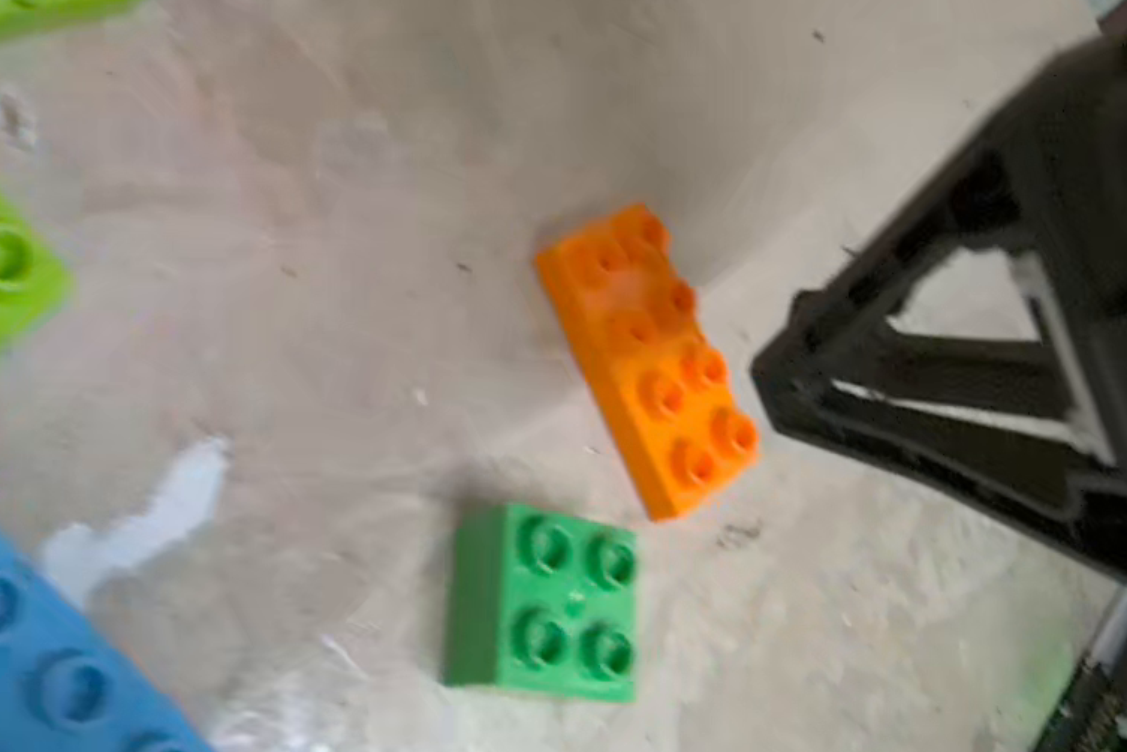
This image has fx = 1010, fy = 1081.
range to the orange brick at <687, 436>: 22.9 cm
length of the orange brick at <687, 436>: 6.3 cm
